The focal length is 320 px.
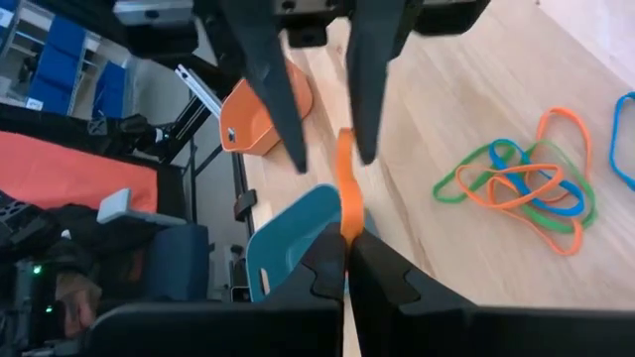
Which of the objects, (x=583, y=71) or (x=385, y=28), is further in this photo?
(x=583, y=71)

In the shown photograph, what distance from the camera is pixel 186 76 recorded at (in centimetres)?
58.0

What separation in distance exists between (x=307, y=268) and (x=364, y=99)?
0.249 feet

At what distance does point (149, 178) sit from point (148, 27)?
249.5 cm

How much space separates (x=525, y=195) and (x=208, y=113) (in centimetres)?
61.1

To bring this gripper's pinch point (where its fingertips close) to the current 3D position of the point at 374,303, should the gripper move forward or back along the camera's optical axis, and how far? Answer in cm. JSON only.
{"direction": "back", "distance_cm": 3.7}

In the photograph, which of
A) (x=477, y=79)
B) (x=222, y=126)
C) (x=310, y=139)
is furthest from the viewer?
(x=222, y=126)

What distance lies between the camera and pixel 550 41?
0.263 metres

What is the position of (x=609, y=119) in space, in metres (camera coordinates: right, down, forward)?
(0.207, -0.044, 0.225)

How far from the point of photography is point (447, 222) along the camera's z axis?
0.287 meters

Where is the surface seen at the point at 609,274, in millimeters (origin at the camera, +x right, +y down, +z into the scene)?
(190, 61, 207)

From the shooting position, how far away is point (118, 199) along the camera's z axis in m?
1.190

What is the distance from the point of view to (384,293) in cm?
6.5

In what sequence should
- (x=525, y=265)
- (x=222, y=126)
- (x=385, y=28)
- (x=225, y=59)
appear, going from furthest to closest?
(x=222, y=126) → (x=525, y=265) → (x=225, y=59) → (x=385, y=28)

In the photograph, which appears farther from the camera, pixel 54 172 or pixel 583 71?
pixel 54 172

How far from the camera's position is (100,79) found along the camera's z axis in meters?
3.773

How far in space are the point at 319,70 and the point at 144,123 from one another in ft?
1.521

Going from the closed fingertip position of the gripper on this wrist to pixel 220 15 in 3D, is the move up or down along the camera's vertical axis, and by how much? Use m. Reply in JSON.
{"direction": "up", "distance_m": 0.086}

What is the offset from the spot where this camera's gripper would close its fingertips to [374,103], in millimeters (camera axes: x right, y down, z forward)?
(11, -48, 15)

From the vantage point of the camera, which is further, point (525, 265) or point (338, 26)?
point (338, 26)

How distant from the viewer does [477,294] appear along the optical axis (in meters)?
0.257

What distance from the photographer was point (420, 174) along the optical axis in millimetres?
317

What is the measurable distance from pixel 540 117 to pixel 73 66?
4.131 m

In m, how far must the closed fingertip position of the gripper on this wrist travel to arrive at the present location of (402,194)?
0.229

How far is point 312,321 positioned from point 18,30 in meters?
4.399

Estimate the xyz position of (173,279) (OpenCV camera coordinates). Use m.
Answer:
(-0.560, 0.379, 1.230)

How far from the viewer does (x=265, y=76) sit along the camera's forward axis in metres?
0.123
